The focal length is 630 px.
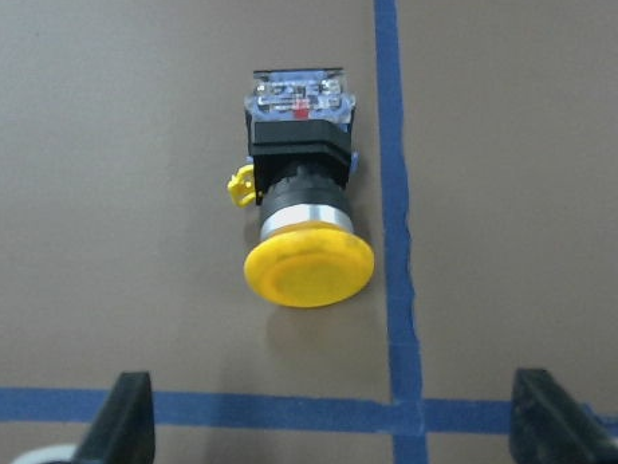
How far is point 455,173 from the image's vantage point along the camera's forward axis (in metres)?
0.230

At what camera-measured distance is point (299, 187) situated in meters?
0.189

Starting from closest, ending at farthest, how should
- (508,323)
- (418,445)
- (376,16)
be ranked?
(418,445) → (508,323) → (376,16)

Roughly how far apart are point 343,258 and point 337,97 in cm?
6.2

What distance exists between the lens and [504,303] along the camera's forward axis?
20.3cm

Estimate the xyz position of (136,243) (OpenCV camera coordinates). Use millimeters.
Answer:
(-59, 4, 211)

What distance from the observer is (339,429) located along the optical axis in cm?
18.1

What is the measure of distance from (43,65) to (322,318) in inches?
6.22

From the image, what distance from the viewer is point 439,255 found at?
21.2cm

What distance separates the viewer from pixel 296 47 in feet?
0.861

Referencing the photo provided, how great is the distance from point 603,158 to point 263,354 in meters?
0.145

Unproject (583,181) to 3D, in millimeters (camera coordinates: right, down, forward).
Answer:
(99, -18, 229)

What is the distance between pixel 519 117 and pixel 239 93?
109 mm

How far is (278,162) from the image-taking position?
199 mm

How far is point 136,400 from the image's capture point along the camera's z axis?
131 millimetres

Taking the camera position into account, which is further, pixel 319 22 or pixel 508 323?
pixel 319 22

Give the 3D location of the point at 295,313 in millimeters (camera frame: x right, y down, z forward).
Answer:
(-4, 26, 200)

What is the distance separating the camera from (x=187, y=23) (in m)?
0.269

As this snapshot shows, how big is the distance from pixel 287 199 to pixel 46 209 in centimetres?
9.1

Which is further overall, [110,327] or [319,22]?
[319,22]

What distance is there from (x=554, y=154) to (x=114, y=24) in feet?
0.613

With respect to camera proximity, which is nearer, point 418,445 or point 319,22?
point 418,445

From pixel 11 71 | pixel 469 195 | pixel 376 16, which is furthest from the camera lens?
pixel 376 16
